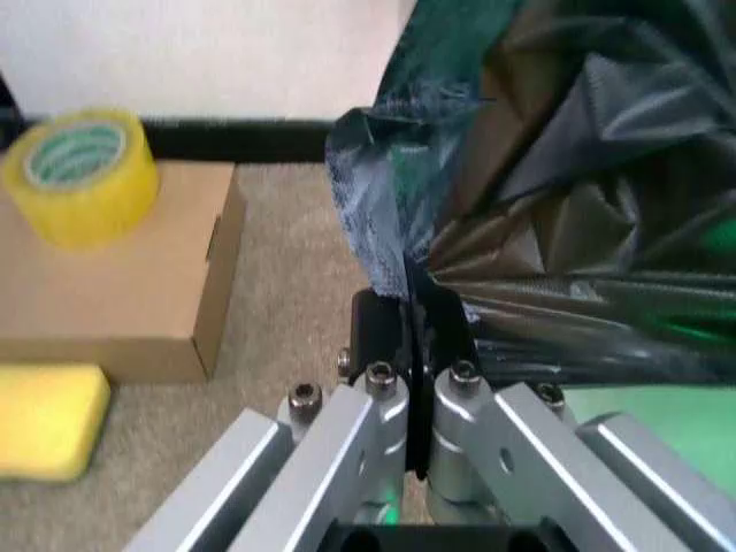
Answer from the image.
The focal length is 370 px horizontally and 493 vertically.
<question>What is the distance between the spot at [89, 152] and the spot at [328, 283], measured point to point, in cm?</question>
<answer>approx. 26.1 cm</answer>
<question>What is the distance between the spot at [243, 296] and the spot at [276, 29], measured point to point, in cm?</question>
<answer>approx. 23.4 cm</answer>
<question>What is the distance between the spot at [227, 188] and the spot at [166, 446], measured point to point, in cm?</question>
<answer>approx. 20.1 cm</answer>
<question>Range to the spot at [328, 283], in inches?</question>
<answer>approx. 16.4 in</answer>
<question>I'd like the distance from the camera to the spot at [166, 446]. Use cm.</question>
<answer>approx. 31.3 cm</answer>
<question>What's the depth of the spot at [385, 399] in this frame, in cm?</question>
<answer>approx. 9.1 cm</answer>
